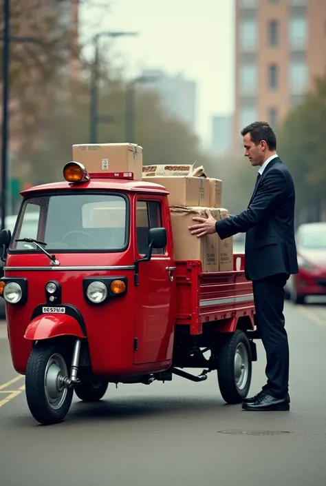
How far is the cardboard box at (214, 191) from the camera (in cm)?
1148.4
